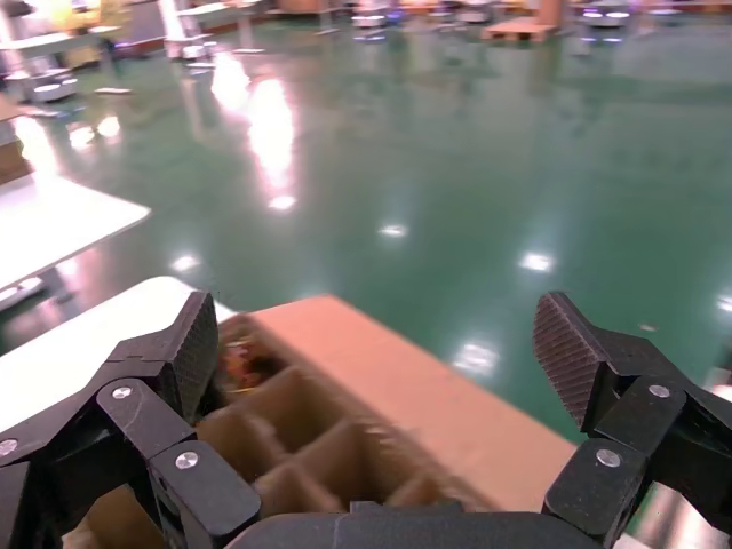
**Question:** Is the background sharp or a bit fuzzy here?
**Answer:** The background is blurry, with bright light reflections on the floor.

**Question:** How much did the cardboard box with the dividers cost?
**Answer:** Can't tell from the photo.

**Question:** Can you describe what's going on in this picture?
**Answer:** A black two-fingered gripper is open above a cardboard box split into compartments, beside a white surface, with a large room with a shiny green floor beyond.

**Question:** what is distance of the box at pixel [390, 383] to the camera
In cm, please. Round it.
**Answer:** 51cm.

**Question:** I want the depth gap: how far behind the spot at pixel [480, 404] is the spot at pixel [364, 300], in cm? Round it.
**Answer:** 156cm.

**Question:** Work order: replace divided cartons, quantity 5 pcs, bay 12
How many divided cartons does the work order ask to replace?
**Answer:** 5 pcs

